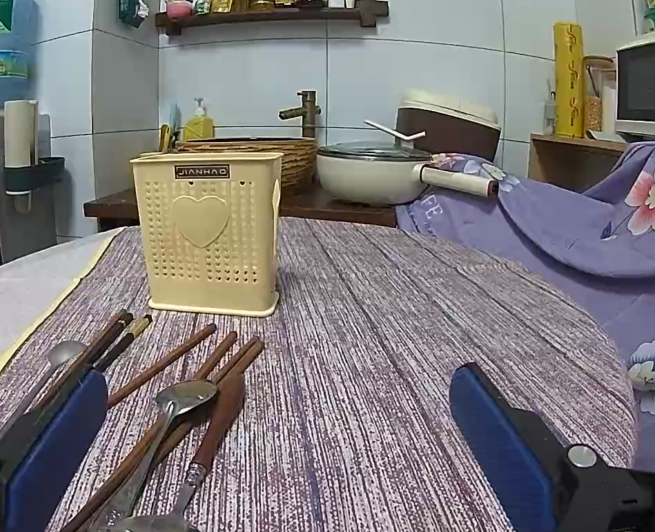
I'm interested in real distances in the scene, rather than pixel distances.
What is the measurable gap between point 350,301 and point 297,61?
1074mm

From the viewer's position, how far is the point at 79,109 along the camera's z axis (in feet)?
3.159

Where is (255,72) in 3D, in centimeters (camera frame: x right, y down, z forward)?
(-22.6, -63.7, 128.6)

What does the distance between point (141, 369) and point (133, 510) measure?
148 mm

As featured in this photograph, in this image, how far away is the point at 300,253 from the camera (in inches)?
24.33

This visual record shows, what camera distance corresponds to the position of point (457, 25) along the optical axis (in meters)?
1.186

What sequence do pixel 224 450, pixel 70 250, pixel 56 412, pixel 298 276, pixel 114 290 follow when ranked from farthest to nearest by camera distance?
pixel 70 250
pixel 298 276
pixel 114 290
pixel 224 450
pixel 56 412

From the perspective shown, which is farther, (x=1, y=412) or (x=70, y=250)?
(x=70, y=250)

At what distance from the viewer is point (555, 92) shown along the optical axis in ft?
3.680

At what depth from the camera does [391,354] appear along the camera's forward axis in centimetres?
35.4

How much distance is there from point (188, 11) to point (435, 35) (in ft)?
2.649

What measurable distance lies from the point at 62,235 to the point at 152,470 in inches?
44.66

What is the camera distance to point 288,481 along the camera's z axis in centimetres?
21.3

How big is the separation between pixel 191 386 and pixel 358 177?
728 millimetres

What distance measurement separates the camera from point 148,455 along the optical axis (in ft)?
0.709

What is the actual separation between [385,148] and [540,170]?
2.182 feet

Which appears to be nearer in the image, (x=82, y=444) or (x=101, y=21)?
(x=82, y=444)

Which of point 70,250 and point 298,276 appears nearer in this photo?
point 298,276

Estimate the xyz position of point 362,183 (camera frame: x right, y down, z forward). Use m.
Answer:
(0.078, -0.181, 0.932)

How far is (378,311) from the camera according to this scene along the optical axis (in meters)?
0.437

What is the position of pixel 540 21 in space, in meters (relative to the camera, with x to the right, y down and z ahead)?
(0.758, -0.811, 1.146)

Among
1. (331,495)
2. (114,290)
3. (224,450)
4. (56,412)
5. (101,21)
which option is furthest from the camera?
(101,21)

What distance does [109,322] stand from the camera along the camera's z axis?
1.243 ft
